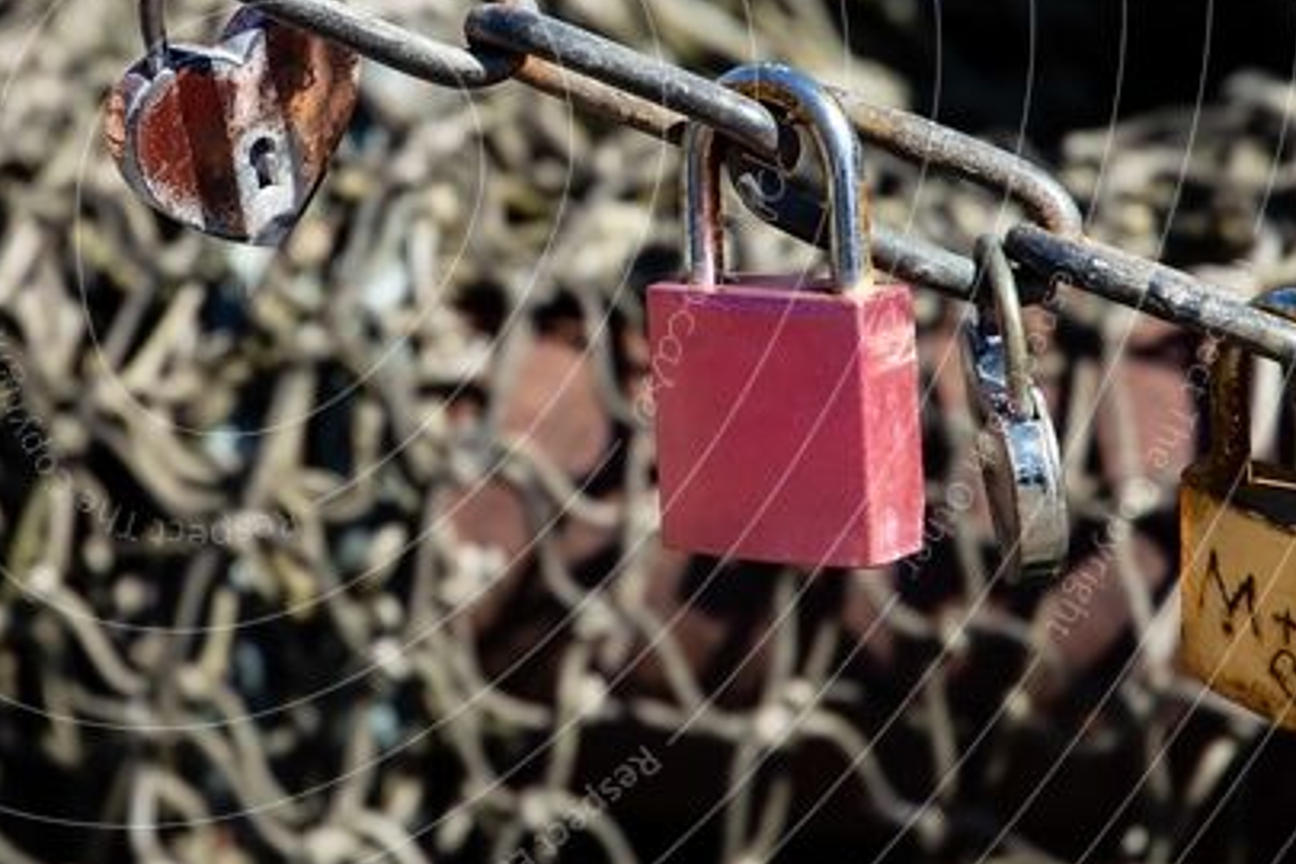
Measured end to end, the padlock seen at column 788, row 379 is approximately 7.2 cm.
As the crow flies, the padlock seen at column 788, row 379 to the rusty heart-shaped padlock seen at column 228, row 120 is 8.9 cm.
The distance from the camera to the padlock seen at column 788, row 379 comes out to 63.8 cm.
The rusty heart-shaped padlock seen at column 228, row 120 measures 3.2 cm across.
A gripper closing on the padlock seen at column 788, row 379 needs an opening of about 3.8 cm.
